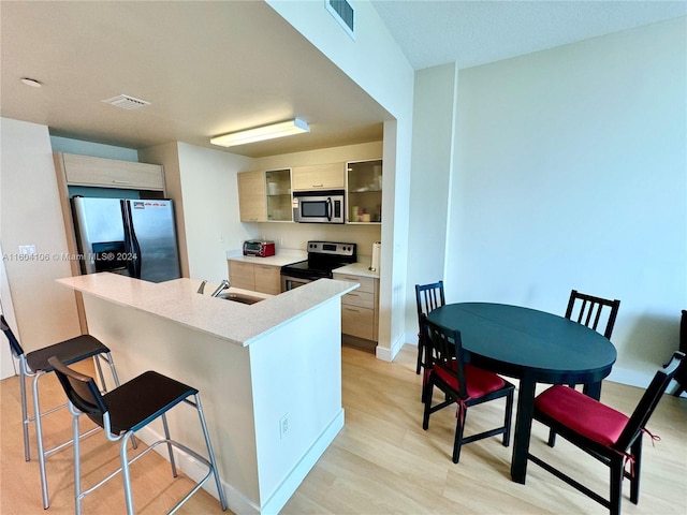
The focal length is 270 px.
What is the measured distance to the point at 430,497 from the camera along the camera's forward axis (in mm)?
1535

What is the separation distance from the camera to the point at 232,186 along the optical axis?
13.3 feet

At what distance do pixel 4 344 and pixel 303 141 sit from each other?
369cm

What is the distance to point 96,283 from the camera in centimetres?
190

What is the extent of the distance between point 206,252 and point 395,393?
2.98 metres

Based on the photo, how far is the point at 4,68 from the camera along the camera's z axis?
5.18ft

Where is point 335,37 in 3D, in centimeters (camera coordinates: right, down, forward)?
(-5, -125, 154)

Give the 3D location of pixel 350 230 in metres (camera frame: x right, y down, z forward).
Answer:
(0.10, -0.38, 3.72)

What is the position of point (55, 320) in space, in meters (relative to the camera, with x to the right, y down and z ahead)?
(-3.07, 0.67, 2.89)

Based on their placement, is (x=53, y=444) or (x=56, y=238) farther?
(x=56, y=238)

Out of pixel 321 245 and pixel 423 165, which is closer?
pixel 423 165

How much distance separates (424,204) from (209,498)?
114 inches

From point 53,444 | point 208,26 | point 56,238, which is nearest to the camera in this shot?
point 208,26

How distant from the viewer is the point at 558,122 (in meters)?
2.46

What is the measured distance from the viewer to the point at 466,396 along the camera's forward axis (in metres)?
1.67

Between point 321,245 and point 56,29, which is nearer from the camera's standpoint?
point 56,29

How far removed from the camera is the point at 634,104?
2211mm

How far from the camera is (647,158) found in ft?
7.27

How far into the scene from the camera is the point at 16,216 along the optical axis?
2561mm

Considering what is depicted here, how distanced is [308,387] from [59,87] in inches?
103

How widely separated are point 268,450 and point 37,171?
3412mm

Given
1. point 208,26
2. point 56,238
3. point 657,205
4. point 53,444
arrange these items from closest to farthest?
point 208,26 → point 53,444 → point 657,205 → point 56,238

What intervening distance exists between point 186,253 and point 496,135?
12.5ft
